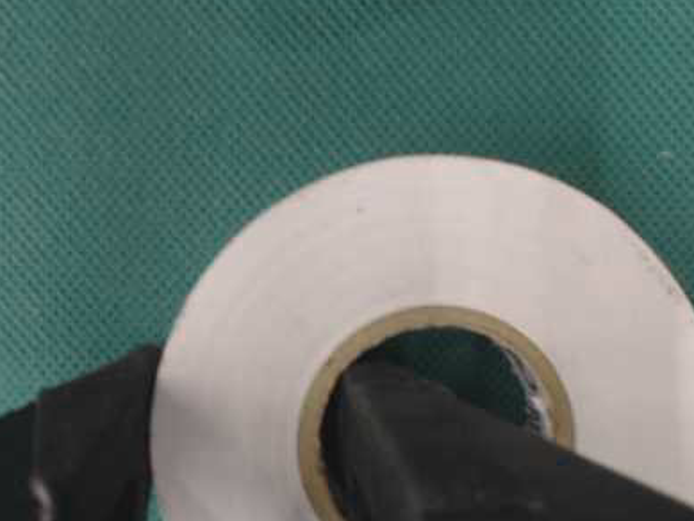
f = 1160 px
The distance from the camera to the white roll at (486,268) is 15.7 centimeters.
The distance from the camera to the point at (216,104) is 17.0 centimeters.
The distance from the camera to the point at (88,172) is 17.0 centimeters.
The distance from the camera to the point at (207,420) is 15.4 centimeters.
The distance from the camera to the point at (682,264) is 17.4 centimeters.
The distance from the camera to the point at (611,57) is 17.3 centimeters.
